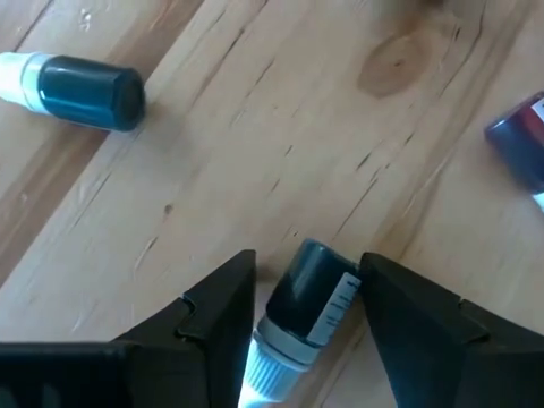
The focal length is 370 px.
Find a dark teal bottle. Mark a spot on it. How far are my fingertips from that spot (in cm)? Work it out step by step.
Where the fingertips would meet: at (316, 271), depth ≈ 11.0 cm
Dark teal bottle: at (70, 93), depth ≈ 9.5 cm
Forward = object depth - fingertip depth = 9.5 - 11.0 = -1.5 cm
Right of the fingertips ≈ -6.6 cm
Down from the fingertips ≈ -4.9 cm
Total distance = sqrt(forward^2 + right^2 + down^2) = sqrt((-1.5)^2 + (-6.6)^2 + (-4.9)^2) = 8.4 cm
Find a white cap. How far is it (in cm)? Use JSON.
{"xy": [275, 365], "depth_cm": 8.8}
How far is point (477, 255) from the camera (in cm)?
10.0
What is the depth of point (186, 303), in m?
0.071
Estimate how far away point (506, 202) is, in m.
0.101
